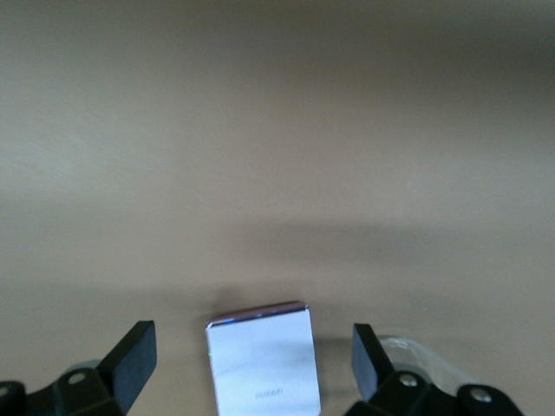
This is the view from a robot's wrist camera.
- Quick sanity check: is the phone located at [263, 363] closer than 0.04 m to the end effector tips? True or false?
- false
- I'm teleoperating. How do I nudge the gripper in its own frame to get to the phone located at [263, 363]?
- left by 0.001 m; down by 0.062 m; forward by 0.074 m
